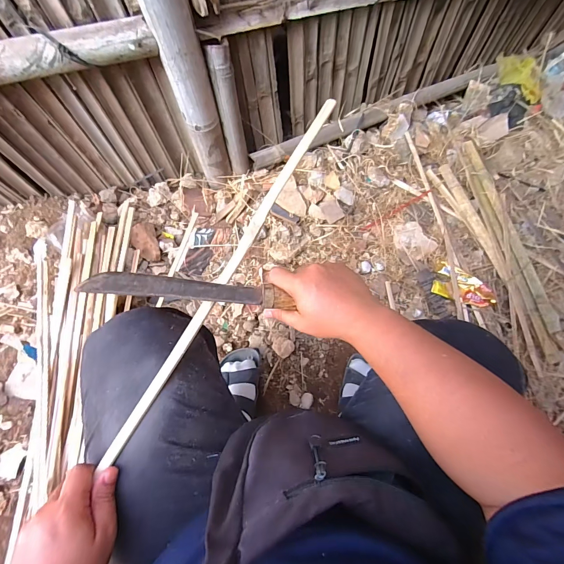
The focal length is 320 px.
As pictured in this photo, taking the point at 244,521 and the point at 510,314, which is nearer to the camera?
the point at 244,521

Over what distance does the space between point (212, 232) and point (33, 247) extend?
0.431m

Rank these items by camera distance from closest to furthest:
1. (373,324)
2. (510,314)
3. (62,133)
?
(373,324) < (62,133) < (510,314)

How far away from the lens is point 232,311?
81.0cm

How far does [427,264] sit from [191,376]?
67.4 cm

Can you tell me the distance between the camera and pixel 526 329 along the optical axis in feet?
2.488

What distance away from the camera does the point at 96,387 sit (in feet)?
1.246

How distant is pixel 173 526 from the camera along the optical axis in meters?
0.347

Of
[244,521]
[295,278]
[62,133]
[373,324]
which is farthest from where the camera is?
[62,133]

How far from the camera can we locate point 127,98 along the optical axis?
0.679 metres

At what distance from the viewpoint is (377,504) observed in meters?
0.265

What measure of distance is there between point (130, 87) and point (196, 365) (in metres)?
0.605

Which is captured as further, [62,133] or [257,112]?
[257,112]

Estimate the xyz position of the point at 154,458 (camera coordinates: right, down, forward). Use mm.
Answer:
(-144, 199, 359)

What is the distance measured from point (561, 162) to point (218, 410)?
1129mm

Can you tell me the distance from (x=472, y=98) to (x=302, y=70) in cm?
60.4

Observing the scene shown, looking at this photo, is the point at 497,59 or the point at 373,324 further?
the point at 497,59

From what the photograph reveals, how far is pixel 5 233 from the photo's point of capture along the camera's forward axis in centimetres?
78.0

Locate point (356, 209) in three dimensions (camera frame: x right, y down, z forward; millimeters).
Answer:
(206, -200, 876)

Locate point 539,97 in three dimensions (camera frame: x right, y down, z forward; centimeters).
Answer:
(78.8, -56.5, 97.5)

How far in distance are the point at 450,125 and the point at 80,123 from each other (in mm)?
1015

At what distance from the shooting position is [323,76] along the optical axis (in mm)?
790

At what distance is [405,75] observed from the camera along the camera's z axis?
2.953ft
